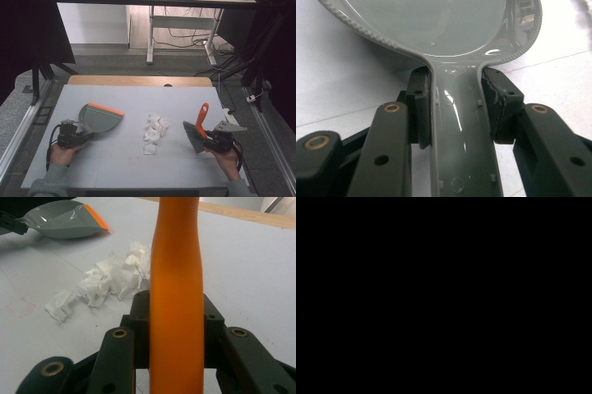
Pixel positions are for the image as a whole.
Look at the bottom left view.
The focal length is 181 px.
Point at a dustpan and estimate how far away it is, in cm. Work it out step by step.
Position in the image: (65, 219)
Opposite edges: (24, 222), (99, 217)
Size in the image = sqrt((99 - 24)**2 + (222 - 217)**2) = 75 px
True size ~ 15.7 cm
Distance = focal length * true size / size in the image = 181 * 15.7 / 75 = 37.9 cm
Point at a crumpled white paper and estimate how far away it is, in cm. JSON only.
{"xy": [104, 280], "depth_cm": 24.1}
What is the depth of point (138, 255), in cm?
26.3
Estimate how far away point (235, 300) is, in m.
0.225
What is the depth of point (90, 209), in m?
0.434
